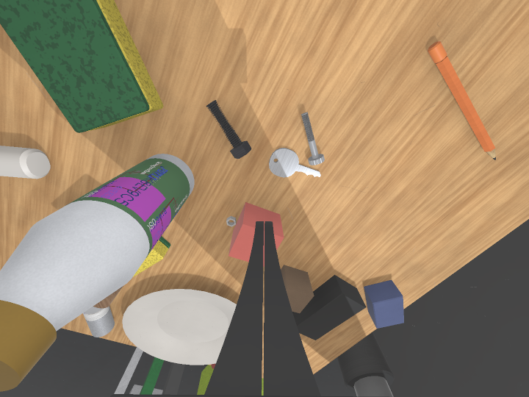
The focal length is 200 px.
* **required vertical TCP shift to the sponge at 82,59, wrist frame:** Up 115 mm
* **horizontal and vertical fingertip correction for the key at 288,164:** Right 23 mm and up 36 mm
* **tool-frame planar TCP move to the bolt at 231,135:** Left 28 mm and up 64 mm
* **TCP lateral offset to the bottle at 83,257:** Left 76 mm
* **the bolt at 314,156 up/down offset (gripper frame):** Up 46 mm
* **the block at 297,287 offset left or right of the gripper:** Right 38 mm
